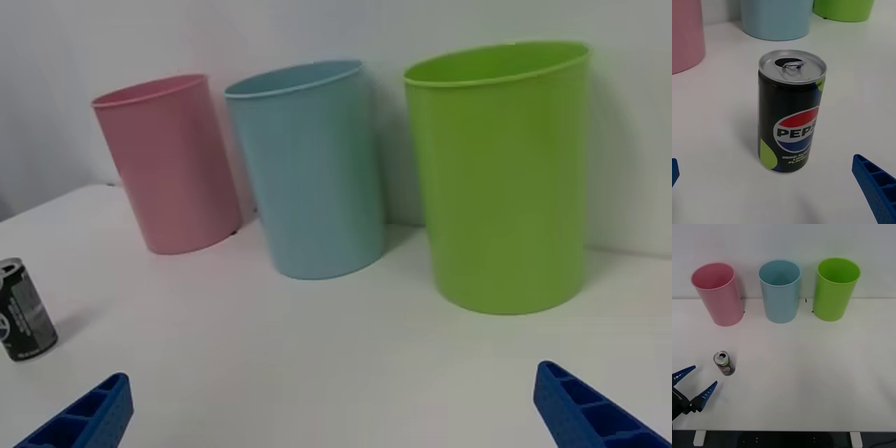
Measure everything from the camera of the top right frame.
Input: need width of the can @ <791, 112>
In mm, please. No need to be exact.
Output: 49mm
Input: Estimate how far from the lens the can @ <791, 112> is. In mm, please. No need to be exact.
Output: 173mm
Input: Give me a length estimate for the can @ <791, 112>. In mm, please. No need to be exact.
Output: 111mm
